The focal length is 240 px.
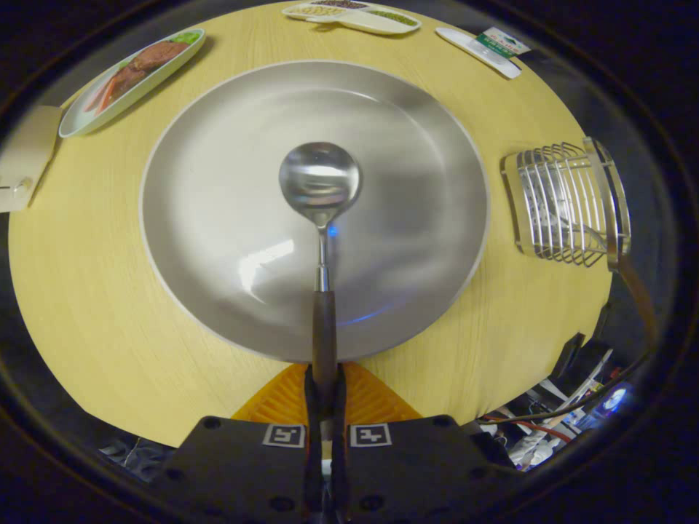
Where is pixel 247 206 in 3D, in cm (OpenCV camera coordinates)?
(-6.1, -4.0, 13.3)

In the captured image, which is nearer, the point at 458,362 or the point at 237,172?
the point at 237,172

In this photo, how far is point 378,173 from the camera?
146 mm

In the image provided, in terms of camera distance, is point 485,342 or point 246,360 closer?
point 246,360

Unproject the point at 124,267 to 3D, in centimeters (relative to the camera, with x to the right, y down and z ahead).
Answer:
(-17.6, 0.2, 12.6)

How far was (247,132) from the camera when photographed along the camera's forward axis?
0.413ft

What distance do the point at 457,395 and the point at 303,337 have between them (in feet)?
0.593

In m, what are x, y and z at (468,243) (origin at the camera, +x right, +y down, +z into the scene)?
(0.077, -0.014, 0.140)

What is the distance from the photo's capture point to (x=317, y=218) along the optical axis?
0.132 meters

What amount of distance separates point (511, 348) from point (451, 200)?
18.6cm

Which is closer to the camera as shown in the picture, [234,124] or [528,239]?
[234,124]

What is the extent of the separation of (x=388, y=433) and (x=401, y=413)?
0.022 metres

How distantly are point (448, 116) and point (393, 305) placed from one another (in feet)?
0.502

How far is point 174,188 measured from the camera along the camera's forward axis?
0.112 m

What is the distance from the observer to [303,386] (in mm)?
99

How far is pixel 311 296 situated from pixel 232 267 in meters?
0.052

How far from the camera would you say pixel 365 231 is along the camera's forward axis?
0.481 feet

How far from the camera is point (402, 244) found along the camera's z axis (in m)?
0.149

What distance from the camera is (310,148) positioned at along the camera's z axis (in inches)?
4.97

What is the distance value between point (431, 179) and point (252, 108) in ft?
0.448

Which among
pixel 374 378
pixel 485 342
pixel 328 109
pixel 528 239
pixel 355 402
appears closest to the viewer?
pixel 355 402

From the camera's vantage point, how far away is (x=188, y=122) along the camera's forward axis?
100 mm

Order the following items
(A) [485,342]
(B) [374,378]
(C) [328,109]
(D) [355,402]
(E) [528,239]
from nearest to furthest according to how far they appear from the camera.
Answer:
(D) [355,402]
(B) [374,378]
(C) [328,109]
(E) [528,239]
(A) [485,342]
